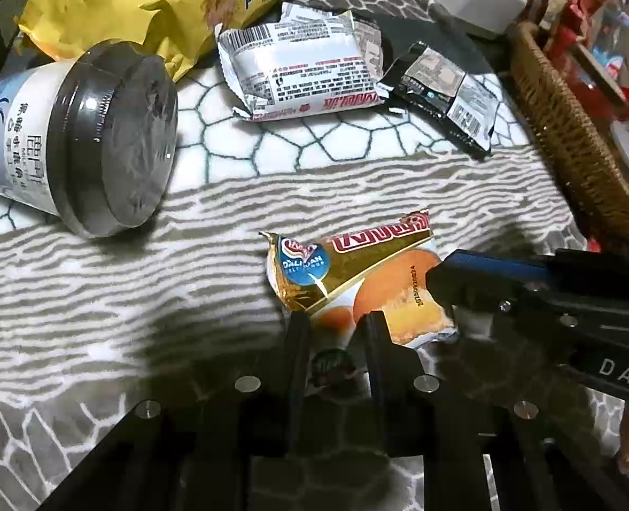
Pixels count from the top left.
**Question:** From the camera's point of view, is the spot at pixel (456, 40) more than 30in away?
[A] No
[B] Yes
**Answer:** A

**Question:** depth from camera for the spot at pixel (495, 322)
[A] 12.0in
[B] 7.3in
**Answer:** B

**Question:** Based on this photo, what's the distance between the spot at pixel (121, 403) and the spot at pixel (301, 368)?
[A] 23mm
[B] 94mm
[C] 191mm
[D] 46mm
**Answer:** B

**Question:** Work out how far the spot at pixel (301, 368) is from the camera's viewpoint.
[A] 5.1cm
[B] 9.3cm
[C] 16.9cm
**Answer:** B

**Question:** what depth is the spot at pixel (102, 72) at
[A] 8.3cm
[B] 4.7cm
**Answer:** A

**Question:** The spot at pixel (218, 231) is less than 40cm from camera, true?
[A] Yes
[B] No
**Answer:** A

